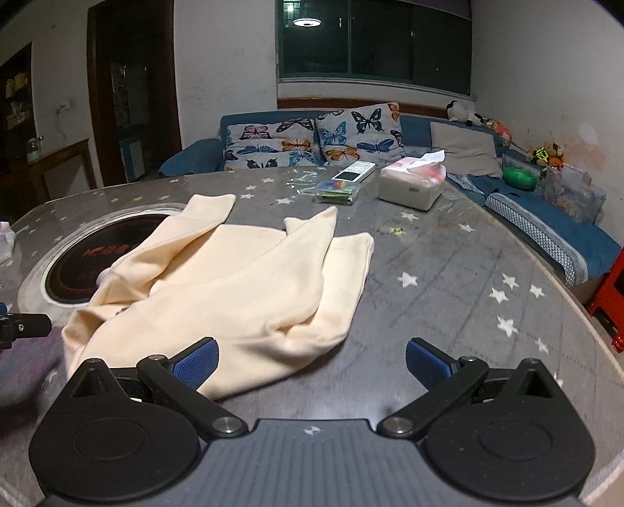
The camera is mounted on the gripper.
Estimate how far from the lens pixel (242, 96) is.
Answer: Pixel (242, 96) sits about 185 centimetres away.
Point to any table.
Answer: (448, 273)
